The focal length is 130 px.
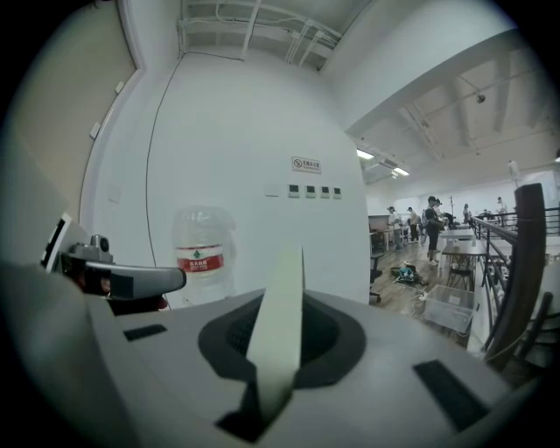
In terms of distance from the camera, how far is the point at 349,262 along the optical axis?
104.3 centimetres

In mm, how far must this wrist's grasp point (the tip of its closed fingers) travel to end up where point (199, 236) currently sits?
477

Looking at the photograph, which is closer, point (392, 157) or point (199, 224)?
point (199, 224)

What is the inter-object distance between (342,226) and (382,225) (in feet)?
17.381

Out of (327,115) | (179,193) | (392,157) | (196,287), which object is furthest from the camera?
(392,157)

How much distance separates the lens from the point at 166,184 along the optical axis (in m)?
0.580

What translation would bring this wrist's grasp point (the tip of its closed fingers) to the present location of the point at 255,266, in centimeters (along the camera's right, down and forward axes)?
(-16.3, 19.9, 65.7)

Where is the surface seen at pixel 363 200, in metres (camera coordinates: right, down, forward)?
(0.765, -0.230, 1.145)

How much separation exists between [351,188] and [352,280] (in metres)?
0.828

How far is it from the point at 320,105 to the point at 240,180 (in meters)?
1.171

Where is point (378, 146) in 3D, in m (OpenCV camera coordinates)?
(2.777, -2.305, 3.046)

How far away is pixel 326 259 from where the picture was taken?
95.3 centimetres

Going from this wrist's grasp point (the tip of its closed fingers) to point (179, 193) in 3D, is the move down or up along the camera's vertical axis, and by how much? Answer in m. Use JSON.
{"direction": "up", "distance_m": 0.226}

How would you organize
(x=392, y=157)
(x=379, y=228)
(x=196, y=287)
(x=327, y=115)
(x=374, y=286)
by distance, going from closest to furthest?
1. (x=196, y=287)
2. (x=327, y=115)
3. (x=374, y=286)
4. (x=392, y=157)
5. (x=379, y=228)

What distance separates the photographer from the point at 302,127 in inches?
36.76

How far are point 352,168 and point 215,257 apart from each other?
4.266 ft

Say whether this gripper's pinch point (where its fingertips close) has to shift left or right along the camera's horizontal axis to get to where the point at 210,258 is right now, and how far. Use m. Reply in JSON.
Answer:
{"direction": "left", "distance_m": 0.279}

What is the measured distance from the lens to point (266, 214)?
2.634 ft

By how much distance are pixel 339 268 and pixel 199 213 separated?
1.035 metres

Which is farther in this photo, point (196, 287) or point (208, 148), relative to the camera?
point (208, 148)

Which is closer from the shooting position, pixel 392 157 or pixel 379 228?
pixel 392 157

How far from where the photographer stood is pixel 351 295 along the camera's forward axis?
1.050 meters

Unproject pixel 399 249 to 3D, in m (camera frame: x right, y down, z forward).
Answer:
(4.281, 0.934, 3.920)

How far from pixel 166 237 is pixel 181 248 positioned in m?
0.279

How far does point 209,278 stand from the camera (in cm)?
46.2

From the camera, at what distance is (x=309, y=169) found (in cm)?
93.2

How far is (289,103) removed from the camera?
90.5 centimetres
